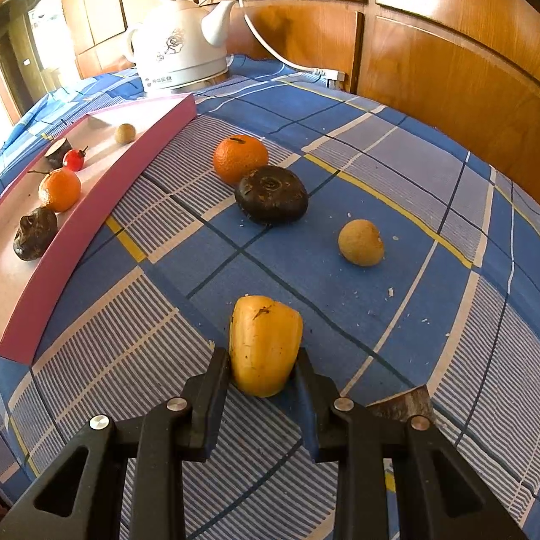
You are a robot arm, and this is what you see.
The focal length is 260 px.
- Suppose the image is cut down the middle and the two halves trade places. Would the longan at pixel x=360, y=242 then sit in the right-hand half?
- No
- Pulled directly away from the camera, would the yellow pepper-like fruit at pixel x=264, y=344 lead the way ahead of the tangerine at pixel x=240, y=159?
- No
- As the camera sees it, on which side, left or right, is the dark round fruit at pixel x=271, y=194 free to be touched without a sideways swipe also catching the longan at pixel x=360, y=242?
- Left
- Scrolling through this picture from its upper end, which of the dark round fruit at pixel x=271, y=194 or the yellow pepper-like fruit at pixel x=264, y=344 do you come across first?
- The dark round fruit
